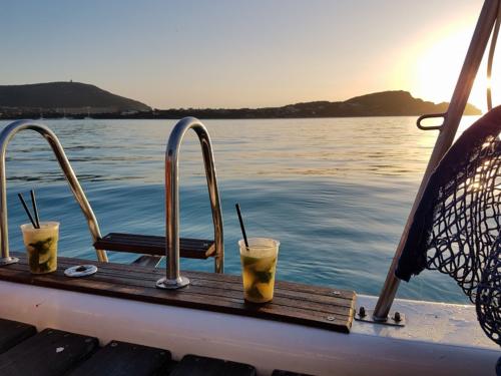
If you stretched a string from the yellow drink seen at (259, 269) straight to the wooden slat seen at (154, 245), how long would it be? Reply in plain English.
Answer:
It's about 426 mm.
What's the depth of the black drinking straw seen at (241, 225) in this frame? Reply in plain English.
Answer:
1190 mm from the camera.
What's nearer the camera in this picture, the yellow drink seen at (259, 269) or the wooden slat seen at (154, 245)? Reply in plain English.
Answer:
Looks like the yellow drink.
I need to know: is the chrome handrail seen at (174, 202) over 2000 mm from the camera?
Answer:
Nope.
More than 900 mm between the camera and pixel (435, 310)?
Answer:
Yep.
